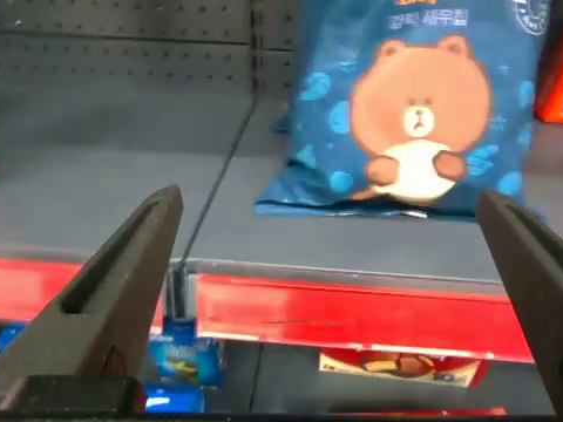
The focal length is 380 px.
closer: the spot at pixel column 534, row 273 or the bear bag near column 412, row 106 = The spot at pixel column 534, row 273
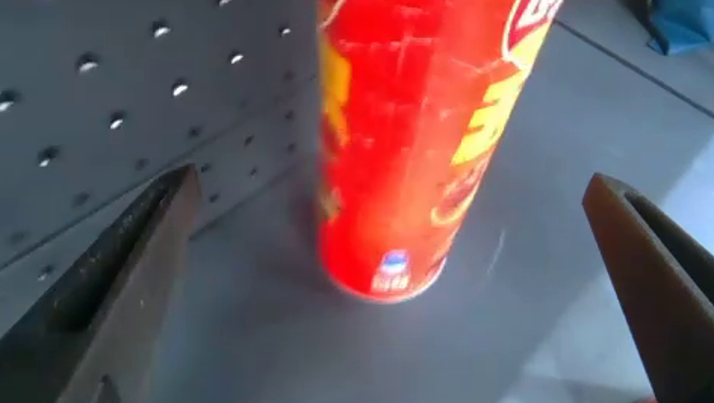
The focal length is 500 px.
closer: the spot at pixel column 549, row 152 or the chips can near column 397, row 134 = The chips can near column 397, row 134
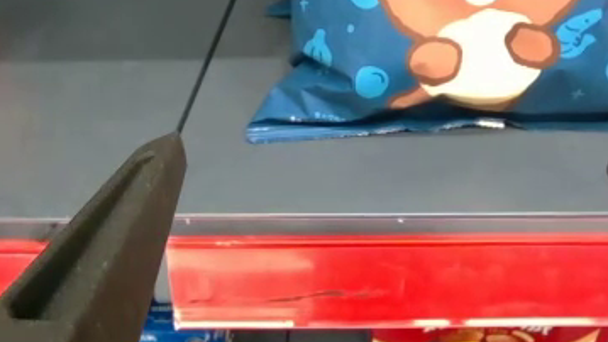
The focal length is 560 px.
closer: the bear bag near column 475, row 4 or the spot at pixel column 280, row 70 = The bear bag near column 475, row 4
